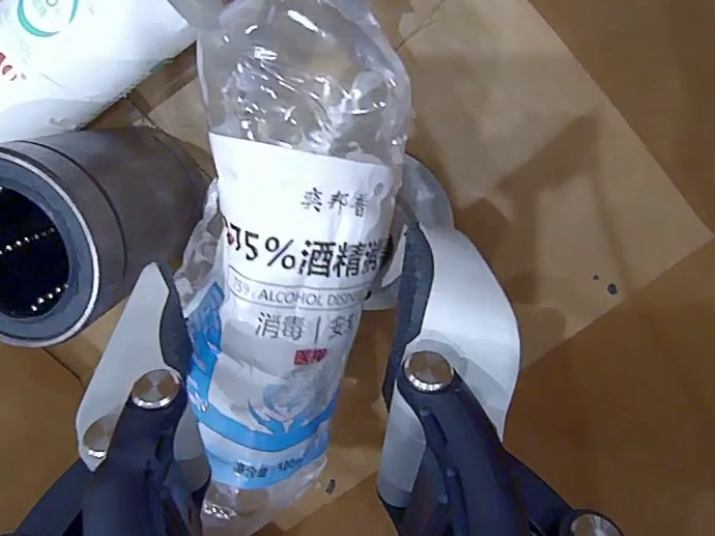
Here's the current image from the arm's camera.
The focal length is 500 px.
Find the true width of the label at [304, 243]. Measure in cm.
3.9 cm

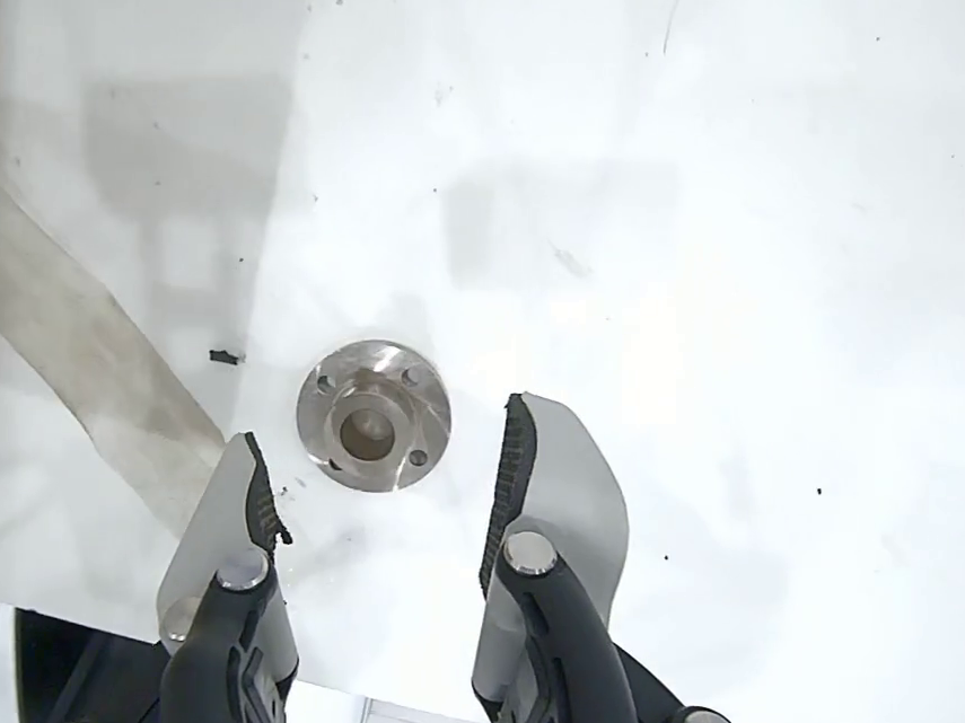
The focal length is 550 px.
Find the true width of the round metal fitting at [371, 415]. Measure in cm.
5.4 cm

